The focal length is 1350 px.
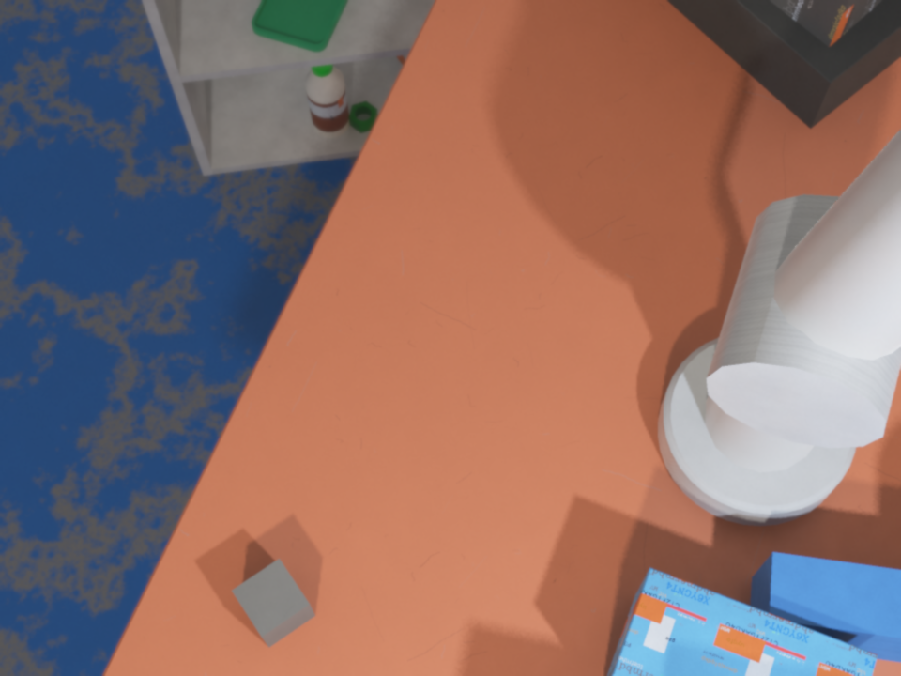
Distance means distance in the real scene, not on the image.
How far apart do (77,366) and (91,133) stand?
37.4cm

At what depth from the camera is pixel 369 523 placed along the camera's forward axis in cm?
85.7

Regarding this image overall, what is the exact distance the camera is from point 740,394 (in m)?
0.702

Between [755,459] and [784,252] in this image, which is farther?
[755,459]

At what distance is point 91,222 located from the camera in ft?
6.387

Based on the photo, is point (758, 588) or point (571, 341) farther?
point (571, 341)

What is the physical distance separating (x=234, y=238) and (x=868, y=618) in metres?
1.324

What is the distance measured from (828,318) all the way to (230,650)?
16.42 inches

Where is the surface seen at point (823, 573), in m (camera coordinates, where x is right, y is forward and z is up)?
(0.215, 0.778, -0.135)

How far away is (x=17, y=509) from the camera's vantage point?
70.01 inches

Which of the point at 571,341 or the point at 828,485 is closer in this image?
the point at 828,485

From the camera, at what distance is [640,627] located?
0.753m

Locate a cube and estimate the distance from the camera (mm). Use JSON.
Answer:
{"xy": [274, 603], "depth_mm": 803}

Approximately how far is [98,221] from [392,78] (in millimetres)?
482

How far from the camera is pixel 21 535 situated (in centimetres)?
176.4

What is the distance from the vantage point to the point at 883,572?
0.778 m

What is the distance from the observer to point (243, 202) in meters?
1.958

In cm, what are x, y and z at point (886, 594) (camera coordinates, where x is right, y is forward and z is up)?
(24.9, 77.2, -14.7)
